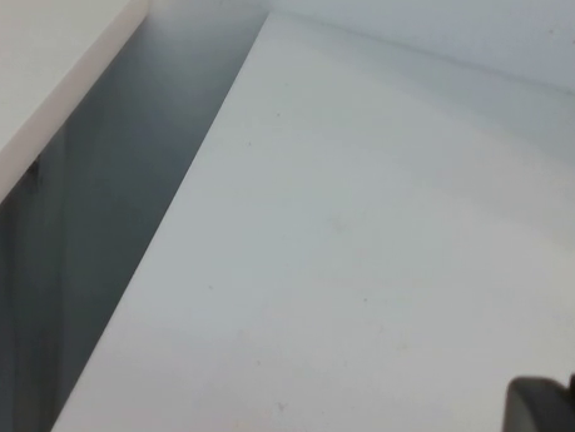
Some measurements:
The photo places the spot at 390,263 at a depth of 0.388 m.
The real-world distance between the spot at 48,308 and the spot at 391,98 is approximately 0.400 m.
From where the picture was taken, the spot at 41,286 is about 0.701 m away.
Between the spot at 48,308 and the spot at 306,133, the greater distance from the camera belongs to the spot at 48,308.
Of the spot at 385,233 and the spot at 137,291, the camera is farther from the spot at 385,233.
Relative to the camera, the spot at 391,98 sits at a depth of 0.534 m.
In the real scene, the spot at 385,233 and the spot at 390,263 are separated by 0.025 m, point to point.
